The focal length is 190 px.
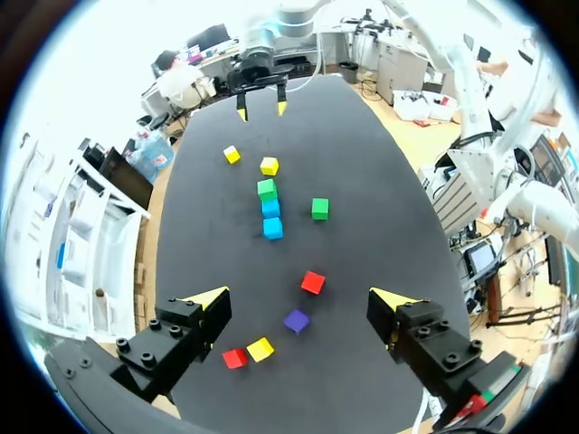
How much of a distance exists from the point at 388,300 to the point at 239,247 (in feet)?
1.091

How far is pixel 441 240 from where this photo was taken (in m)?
0.316

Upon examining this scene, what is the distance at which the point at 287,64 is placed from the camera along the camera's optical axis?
171.6 centimetres

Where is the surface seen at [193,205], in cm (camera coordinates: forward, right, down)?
(43.8, -27.2, -4.1)

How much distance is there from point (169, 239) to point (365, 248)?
458 mm

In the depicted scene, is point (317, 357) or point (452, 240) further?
point (452, 240)

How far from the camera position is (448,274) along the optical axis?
28.5 cm

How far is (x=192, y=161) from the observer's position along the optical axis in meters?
0.519

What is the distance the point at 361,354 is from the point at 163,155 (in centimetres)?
230.2

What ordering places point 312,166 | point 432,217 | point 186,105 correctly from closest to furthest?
point 432,217
point 312,166
point 186,105

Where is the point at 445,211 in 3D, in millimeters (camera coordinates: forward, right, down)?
(602, 595, -42)

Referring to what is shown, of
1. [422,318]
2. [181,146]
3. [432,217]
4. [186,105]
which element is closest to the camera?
[422,318]

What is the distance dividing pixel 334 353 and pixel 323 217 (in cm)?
25.2

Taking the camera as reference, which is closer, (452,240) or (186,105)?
(452,240)

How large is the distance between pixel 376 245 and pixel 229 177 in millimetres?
381

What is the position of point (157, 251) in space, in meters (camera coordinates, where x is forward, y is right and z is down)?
(0.395, -0.367, 0.079)

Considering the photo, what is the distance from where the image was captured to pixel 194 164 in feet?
1.679

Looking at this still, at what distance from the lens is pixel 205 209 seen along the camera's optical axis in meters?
0.427

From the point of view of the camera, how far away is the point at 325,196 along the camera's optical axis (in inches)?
15.59

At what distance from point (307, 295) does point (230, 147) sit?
0.412 m

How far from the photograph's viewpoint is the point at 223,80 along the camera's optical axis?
2.225 metres

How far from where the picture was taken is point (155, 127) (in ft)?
5.289

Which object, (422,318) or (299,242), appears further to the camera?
(299,242)
